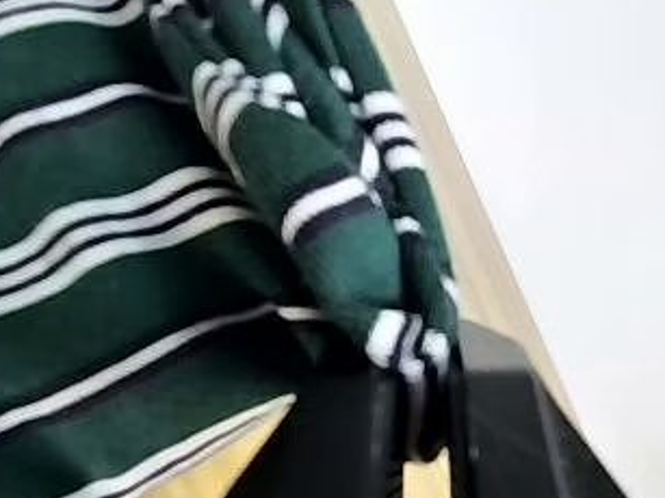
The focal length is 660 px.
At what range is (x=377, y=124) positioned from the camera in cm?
10.5

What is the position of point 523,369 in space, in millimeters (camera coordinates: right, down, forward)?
(22, 14, 75)

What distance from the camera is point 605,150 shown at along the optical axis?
56.2 cm

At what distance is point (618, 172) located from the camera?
561 millimetres

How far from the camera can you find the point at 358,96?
106mm

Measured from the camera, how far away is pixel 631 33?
53.3 cm

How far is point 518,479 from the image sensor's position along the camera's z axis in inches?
2.48

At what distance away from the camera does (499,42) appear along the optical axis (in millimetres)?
578

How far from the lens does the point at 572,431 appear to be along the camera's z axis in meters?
0.070

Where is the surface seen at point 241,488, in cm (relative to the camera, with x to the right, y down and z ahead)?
(-0.9, 2.5, 6.7)

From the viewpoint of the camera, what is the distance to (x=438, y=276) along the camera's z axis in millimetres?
87
